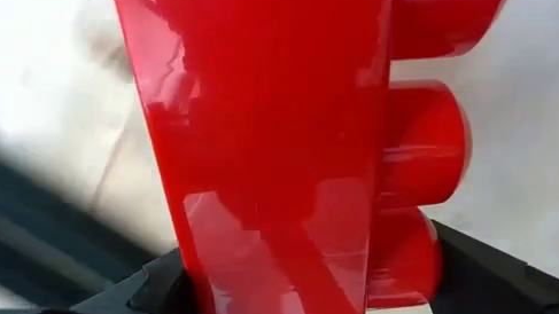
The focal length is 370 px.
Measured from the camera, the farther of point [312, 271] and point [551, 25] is point [551, 25].
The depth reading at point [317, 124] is 2.4 inches.
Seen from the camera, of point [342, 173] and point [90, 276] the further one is point [90, 276].
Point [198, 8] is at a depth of 2.1 inches.
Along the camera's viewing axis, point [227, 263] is 2.8 inches out.
